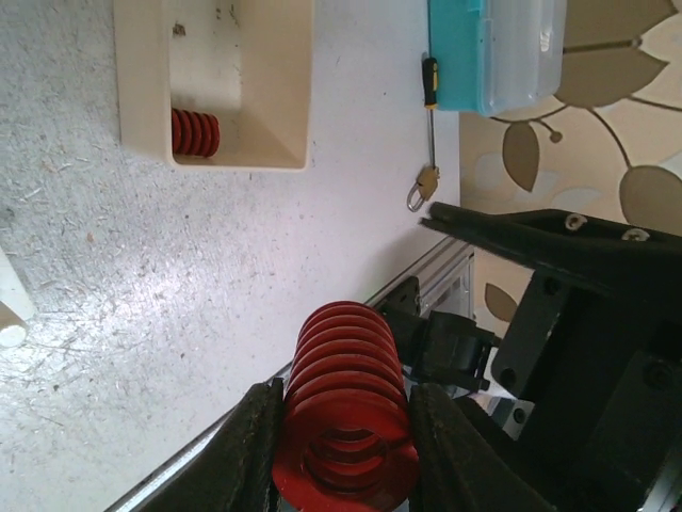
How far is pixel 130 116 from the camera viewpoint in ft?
0.814

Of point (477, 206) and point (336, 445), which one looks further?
point (477, 206)

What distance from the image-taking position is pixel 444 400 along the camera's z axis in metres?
0.082

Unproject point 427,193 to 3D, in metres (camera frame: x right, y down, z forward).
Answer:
(0.114, -0.096, 0.590)

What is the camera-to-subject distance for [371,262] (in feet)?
1.702

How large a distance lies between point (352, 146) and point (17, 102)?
29.4 cm

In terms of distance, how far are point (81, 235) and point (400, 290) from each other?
1.263 ft

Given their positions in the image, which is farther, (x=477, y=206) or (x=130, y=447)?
(x=477, y=206)

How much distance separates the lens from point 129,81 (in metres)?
0.243

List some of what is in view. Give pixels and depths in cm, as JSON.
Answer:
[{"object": "large spring", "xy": [346, 421], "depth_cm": 7.9}]

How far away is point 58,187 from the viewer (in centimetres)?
24.4

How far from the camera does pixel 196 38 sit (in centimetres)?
29.1

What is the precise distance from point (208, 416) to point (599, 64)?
646mm

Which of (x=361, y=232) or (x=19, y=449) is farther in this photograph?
(x=361, y=232)

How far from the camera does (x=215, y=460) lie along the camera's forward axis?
0.061 metres

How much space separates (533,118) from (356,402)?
26.45 inches

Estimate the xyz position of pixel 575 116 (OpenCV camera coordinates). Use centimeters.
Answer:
(33.2, -21.0, 59.9)

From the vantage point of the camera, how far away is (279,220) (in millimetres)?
387
